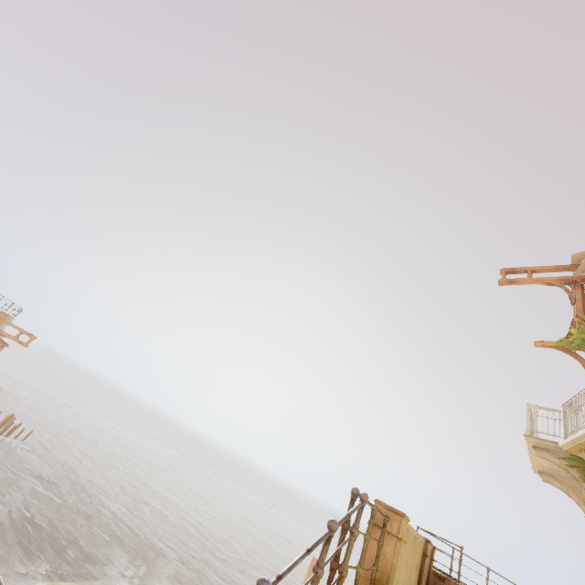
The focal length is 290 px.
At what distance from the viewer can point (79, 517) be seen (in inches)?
878

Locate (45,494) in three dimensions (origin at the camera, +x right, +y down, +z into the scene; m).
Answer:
(-19.42, 15.83, 22.97)

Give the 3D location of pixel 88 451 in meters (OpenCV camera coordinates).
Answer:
(-28.59, 22.20, 40.94)

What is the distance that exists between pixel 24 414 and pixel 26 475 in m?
23.2

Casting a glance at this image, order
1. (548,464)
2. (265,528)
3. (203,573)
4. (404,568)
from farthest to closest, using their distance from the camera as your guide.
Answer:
(265,528) > (203,573) > (548,464) > (404,568)

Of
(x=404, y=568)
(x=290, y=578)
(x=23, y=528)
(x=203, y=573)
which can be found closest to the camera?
(x=404, y=568)

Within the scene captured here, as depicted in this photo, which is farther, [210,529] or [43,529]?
[210,529]

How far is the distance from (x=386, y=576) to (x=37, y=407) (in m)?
65.0

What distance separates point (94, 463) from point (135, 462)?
14639mm

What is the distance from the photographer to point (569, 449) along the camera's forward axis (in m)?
7.38

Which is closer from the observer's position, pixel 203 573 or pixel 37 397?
pixel 203 573

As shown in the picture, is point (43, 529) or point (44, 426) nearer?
point (43, 529)

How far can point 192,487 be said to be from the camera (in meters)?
55.5

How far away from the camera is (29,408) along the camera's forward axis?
4619 centimetres

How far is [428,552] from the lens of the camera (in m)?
8.59

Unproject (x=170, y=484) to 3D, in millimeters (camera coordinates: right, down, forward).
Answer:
(-20077, 31657, 48125)

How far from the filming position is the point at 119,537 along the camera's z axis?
22688mm

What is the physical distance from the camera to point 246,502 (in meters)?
74.1

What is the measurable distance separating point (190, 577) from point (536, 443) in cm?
2703

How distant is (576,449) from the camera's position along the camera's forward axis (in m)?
7.24

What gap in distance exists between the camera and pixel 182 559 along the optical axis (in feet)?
81.8

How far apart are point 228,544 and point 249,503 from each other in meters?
46.5

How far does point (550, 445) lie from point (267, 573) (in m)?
37.5
